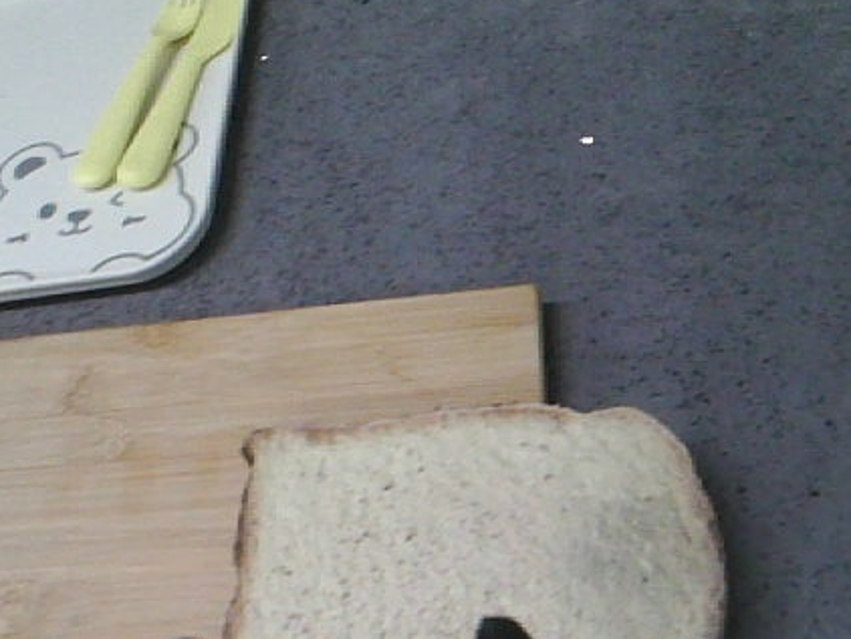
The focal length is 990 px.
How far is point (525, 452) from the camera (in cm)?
29.4
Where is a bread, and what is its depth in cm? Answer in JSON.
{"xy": [388, 535], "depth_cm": 29.0}
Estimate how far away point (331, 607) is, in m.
0.282
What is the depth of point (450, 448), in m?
0.301
